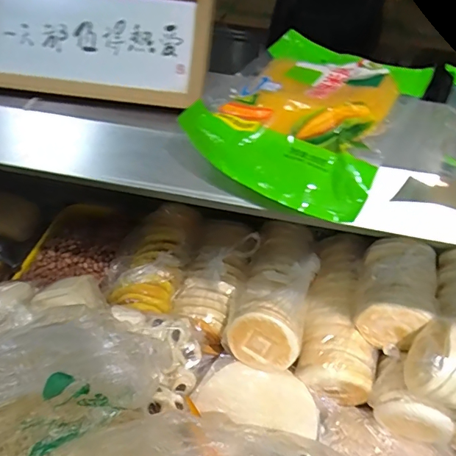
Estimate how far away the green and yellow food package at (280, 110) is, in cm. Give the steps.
Opposite edges: (179, 114), (360, 210)
True span ≈ 20.6 cm
Span in pixels = √((360 - 179)² + (210 - 114)²) = 205 px
Focal length ≈ 440 px
Distance = focal length × true span / span in pixels = 440 × 20.6 / 205 = 44.2 cm
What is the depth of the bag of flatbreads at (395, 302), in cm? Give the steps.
Opposite edges: (386, 238), (386, 353)
True span ≈ 21.7 cm
Span in pixels = 353 - 238 = 115 px
Distance = focal length × true span / span in pixels = 440 × 21.7 / 115 = 83.0 cm
